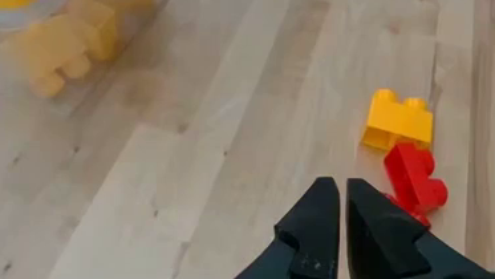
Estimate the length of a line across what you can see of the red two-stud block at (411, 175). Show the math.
True span ≈ 6.6 cm
Endpoints: (398, 145), (428, 212)
Span in the image = √((428 - 398)² + (212 - 145)²) = 73 px
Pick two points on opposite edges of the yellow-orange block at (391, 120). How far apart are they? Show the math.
True span ≈ 6.4 cm
Endpoints: (369, 115), (432, 131)
Span in the image = √((432 - 369)² + (131 - 115)²) = 65 px
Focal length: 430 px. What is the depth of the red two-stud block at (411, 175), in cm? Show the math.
Distance from the camera = focal length · true span / span in the image = 430 · 6.6 / 73 = 38.9 cm
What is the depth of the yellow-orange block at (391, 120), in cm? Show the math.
Distance from the camera = focal length · true span / span in the image = 430 · 6.4 / 65 = 42.3 cm
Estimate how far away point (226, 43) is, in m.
0.500
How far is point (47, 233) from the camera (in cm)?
35.8
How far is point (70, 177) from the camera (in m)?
0.387
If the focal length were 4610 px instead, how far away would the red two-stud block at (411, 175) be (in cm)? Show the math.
Distance from the camera = focal length · true span / span in the image = 4610 · 6.6 / 73 = 416.8 cm
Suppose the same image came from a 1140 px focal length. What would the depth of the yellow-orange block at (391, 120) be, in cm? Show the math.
Distance from the camera = focal length · true span / span in the image = 1140 · 6.4 / 65 = 112.2 cm
